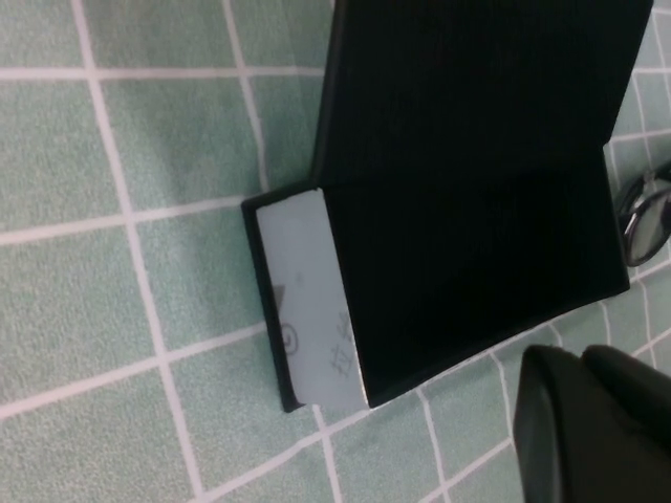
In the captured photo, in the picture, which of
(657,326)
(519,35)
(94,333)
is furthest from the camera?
(657,326)

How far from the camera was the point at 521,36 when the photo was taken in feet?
0.663

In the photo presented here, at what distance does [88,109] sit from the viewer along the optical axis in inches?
6.66

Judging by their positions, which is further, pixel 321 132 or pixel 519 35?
pixel 519 35

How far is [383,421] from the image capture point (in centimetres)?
22.0

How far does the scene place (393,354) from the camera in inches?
7.05

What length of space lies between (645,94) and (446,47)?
0.262m

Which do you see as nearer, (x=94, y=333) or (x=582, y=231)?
(x=94, y=333)

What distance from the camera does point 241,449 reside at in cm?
18.5

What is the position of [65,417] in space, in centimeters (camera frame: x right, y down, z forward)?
(-6.5, 3.9, 15.6)

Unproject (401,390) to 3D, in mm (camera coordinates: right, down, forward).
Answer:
(20, 37, 179)

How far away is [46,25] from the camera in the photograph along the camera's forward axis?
0.540 ft

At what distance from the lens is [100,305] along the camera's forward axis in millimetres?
164

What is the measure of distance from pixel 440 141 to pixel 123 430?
0.401ft

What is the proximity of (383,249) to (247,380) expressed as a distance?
56mm

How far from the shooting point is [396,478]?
8.70 inches

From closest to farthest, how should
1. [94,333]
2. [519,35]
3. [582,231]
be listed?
1. [94,333]
2. [519,35]
3. [582,231]

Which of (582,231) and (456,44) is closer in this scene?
(456,44)

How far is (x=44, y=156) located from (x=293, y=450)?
0.110 metres

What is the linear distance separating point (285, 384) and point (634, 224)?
23.7 centimetres

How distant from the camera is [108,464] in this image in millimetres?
161

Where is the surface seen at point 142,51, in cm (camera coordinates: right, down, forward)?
(-5.4, -5.9, 18.1)
